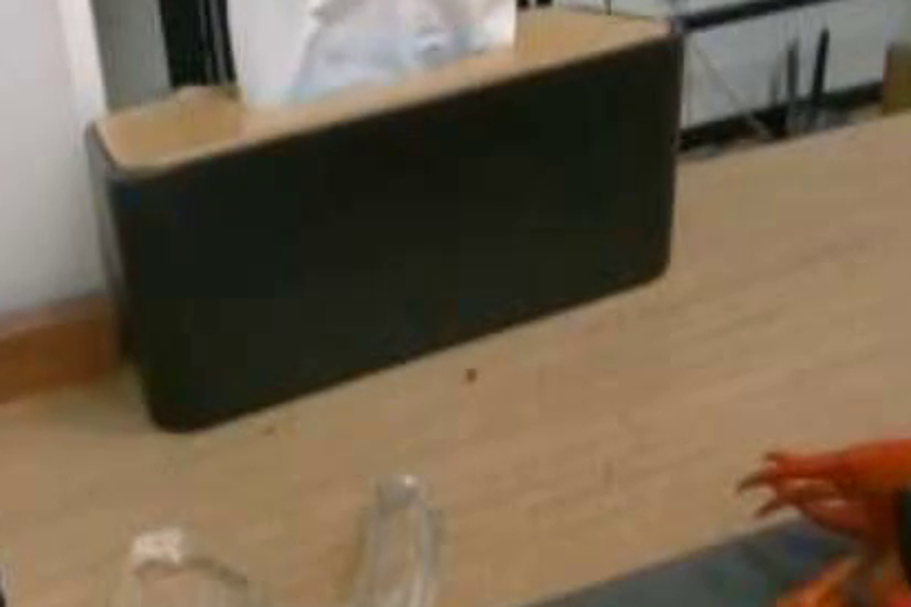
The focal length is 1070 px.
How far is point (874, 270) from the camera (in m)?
0.423
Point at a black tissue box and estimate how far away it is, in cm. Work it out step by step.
Pixel: (387, 204)
Endpoints: (110, 277), (672, 152)
Size in pixels = √((672 - 110)² + (277 - 152)²) = 576 px
Real size ≈ 21.9 cm
Depth = focal length × real size / size in pixels = 1070 × 21.9 / 576 = 40.7 cm
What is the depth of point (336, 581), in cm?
31.7
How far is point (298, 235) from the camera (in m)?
0.376
